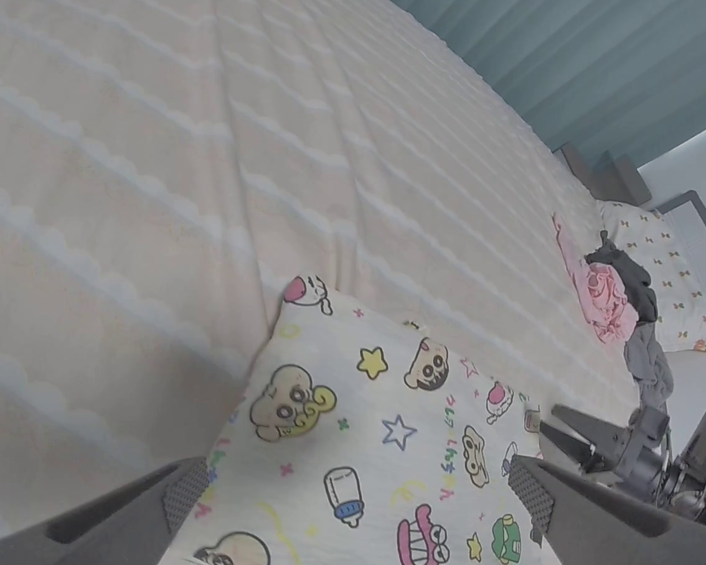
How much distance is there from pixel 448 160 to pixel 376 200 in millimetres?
232

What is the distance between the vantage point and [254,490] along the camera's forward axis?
0.485ft

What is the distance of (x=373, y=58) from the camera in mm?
533

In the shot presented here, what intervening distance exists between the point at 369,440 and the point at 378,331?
0.243 ft

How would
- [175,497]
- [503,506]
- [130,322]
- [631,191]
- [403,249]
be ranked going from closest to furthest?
[175,497]
[130,322]
[503,506]
[403,249]
[631,191]

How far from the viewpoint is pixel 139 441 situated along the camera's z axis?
0.489 ft

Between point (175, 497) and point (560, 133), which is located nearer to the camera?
point (175, 497)

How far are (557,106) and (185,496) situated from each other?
5.670ft

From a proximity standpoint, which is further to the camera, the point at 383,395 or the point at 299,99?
the point at 299,99

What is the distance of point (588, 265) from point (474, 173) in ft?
1.301

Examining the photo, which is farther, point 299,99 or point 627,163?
point 627,163

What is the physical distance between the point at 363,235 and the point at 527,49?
1352mm

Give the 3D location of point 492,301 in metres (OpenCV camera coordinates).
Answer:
(0.181, 0.023, 0.400)

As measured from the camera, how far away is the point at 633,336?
72.6cm

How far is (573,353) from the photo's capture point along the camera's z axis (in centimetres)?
49.9

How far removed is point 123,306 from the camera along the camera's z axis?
0.174 metres

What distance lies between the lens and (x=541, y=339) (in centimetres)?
44.1

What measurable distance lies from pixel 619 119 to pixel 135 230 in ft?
6.426

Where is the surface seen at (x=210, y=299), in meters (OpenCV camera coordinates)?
(-0.096, 0.011, 0.207)

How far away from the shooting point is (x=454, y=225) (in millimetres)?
422

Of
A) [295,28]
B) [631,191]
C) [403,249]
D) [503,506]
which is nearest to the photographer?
[503,506]

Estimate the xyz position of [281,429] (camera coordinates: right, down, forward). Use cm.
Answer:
(-4.0, 8.1, 16.6)

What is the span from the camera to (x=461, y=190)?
18.99 inches
